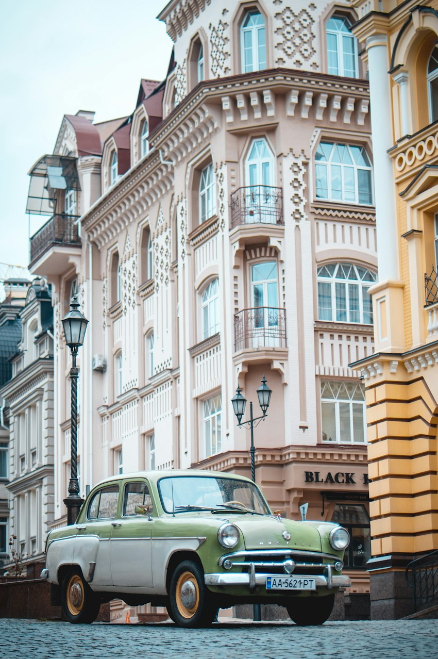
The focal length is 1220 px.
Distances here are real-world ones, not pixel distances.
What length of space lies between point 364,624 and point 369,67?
12894 mm

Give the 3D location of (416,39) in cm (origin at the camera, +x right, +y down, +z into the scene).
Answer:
(380, -557, 2334)

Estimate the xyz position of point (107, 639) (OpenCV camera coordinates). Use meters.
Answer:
(-1.07, 2.97, 11.67)

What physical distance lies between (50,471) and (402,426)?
31124mm

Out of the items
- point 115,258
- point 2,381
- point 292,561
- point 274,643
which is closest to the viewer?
point 274,643

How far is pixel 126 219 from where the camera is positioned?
43690 millimetres

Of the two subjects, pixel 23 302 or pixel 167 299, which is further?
pixel 23 302

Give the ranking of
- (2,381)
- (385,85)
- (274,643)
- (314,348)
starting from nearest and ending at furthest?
1. (274,643)
2. (385,85)
3. (314,348)
4. (2,381)

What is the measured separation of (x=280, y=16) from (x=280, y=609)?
61.4 feet

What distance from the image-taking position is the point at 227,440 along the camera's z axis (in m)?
33.4

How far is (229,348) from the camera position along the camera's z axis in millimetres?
33747

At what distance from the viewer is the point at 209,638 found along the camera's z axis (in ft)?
37.2

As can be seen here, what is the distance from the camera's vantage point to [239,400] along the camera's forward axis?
92.4ft

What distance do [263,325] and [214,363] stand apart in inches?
87.5

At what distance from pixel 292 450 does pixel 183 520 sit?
18.8m

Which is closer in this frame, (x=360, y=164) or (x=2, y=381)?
(x=360, y=164)

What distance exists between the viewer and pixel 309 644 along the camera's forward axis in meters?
10.1

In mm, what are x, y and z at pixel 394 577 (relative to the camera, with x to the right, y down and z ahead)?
(3109, 4396, 21473)

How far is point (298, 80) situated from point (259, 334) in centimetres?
739

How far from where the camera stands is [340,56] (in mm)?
35969

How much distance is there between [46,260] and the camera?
159 feet

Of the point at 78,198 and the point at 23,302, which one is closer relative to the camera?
the point at 78,198

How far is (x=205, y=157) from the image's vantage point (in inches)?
1433
